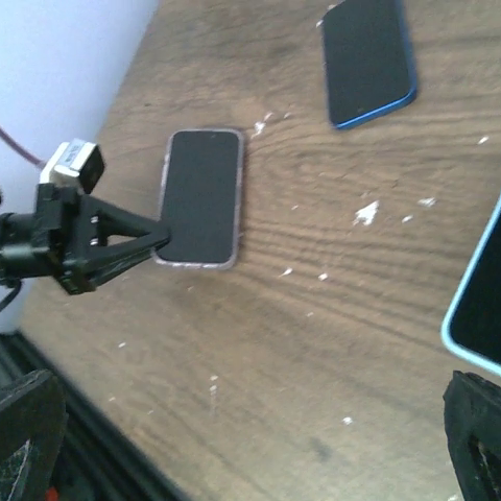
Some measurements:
**To place a caption next to the phone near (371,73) inside the gap between the phone and the gripper, should it sit to the right or left of the phone?**
Left

**To get the phone more centred, should the arm rotate the camera a bit right?**
Yes

